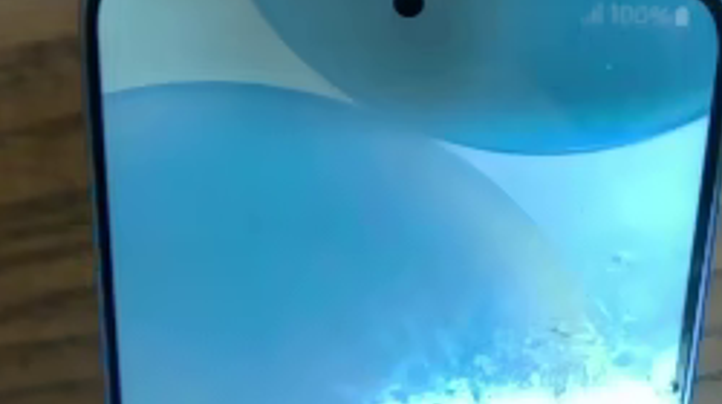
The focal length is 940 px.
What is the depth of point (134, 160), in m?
0.112
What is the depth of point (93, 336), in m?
0.127
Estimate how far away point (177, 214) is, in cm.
11.4
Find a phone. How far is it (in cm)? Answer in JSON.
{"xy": [408, 131], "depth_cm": 11.1}
